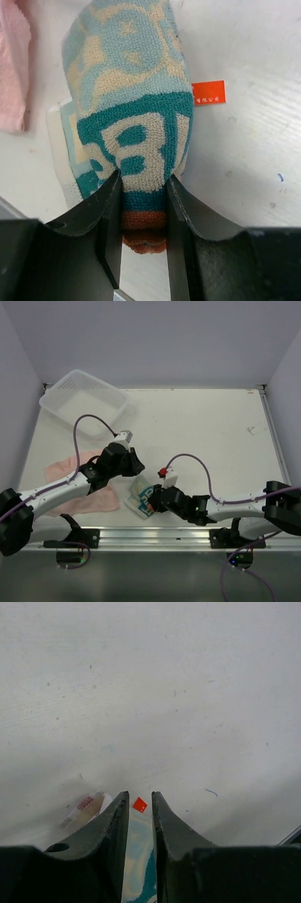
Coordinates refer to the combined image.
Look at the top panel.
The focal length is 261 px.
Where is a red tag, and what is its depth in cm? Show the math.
Location: (208, 92)
Endpoints: (207, 81), (210, 105)
Size in the image = sqrt((210 - 207)^2 + (105 - 81)^2) = 24 px
Physical size: about 1.6 cm
Distance = focal length * physical size / size in the image = 261 * 1.6 / 24 = 17.4 cm
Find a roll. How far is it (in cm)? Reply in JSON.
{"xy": [128, 102], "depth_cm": 12.3}
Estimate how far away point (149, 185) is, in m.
0.120
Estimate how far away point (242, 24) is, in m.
0.167
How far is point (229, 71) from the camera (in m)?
0.169
